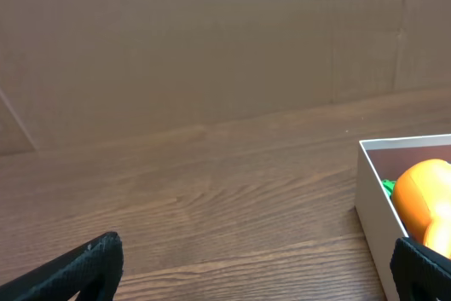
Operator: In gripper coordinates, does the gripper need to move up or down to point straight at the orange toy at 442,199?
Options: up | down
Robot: down
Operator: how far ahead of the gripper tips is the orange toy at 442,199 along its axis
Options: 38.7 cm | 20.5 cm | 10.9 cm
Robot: 10.9 cm
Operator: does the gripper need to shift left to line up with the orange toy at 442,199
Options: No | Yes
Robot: No
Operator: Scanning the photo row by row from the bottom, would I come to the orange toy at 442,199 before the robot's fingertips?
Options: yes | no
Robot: no
